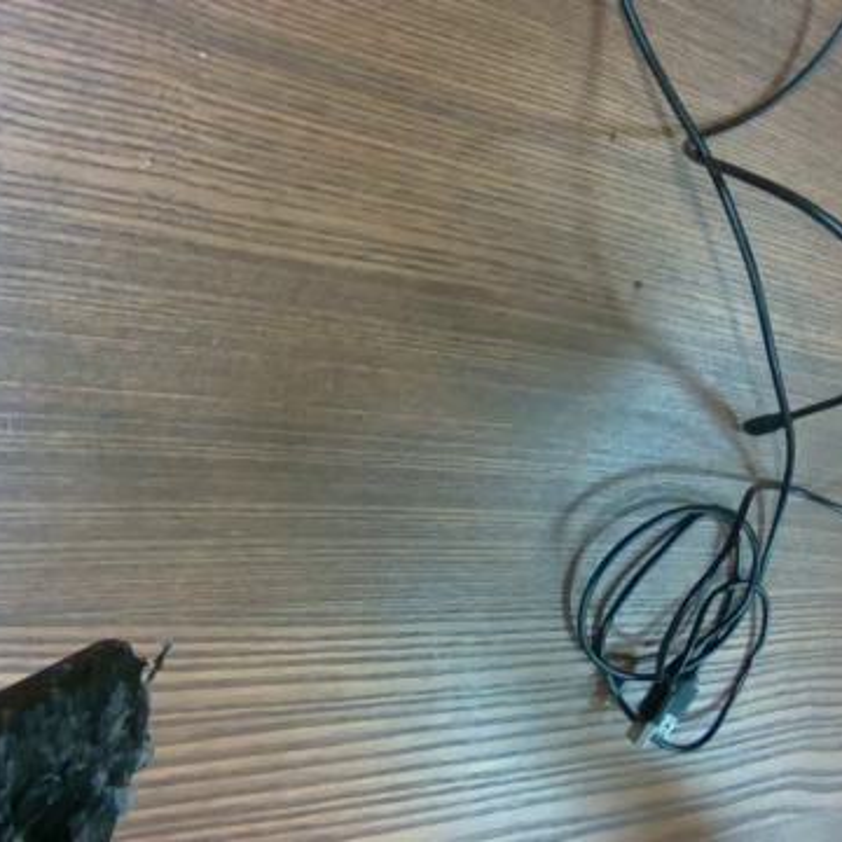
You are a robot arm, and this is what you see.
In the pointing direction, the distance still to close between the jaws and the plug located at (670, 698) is 19 centimeters.
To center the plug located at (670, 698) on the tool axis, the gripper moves 7 centimeters right and 20 centimeters down.
